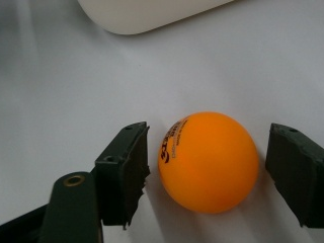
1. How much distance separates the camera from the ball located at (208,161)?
7.4 cm
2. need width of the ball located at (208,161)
3.8 cm
